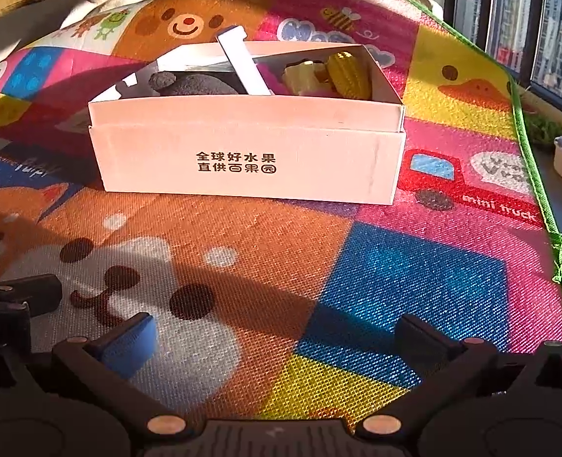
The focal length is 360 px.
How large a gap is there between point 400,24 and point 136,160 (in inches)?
15.94

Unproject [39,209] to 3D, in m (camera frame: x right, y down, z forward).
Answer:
(-0.179, -0.014, 0.229)

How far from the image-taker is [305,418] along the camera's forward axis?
0.404ft

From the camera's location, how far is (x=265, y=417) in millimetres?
123

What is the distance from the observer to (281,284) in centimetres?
17.7

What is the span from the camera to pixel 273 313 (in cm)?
16.3

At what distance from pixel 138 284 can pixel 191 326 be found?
0.041 meters

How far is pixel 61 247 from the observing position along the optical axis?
196 mm

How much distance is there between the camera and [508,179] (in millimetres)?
263

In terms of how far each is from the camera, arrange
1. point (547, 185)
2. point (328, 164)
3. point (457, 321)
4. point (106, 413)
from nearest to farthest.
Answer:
point (106, 413)
point (457, 321)
point (328, 164)
point (547, 185)

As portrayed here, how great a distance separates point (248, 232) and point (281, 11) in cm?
36.2

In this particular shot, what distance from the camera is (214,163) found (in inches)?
8.64

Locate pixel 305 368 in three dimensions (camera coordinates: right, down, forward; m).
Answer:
(0.010, 0.056, 0.141)

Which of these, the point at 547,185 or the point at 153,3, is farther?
the point at 547,185

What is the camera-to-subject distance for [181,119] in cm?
20.4

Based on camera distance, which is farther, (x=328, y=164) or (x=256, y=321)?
(x=328, y=164)

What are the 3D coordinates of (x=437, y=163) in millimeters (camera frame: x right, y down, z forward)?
(130, -54, 280)

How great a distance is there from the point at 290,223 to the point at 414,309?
0.088m

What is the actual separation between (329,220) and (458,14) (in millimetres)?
3796

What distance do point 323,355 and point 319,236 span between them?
77 millimetres

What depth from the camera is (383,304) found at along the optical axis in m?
0.167

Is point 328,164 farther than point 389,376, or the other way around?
point 328,164

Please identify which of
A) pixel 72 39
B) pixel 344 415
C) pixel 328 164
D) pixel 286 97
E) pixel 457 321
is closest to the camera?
pixel 344 415
